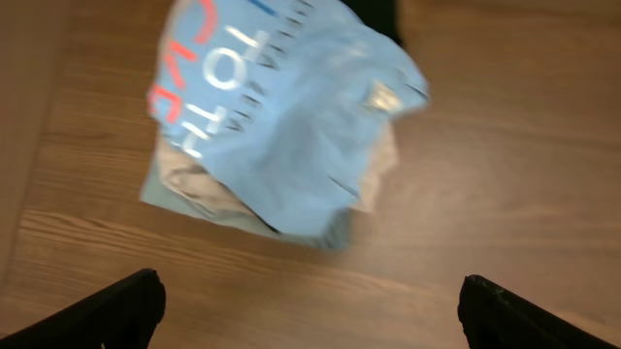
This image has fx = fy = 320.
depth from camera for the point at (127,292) Around 3.1in.
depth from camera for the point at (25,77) Around 18.2in.
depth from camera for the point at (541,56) Around 15.9in.
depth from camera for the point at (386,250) Around 15.5in.
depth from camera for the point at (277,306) Around 15.6in.
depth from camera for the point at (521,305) Around 2.8in.
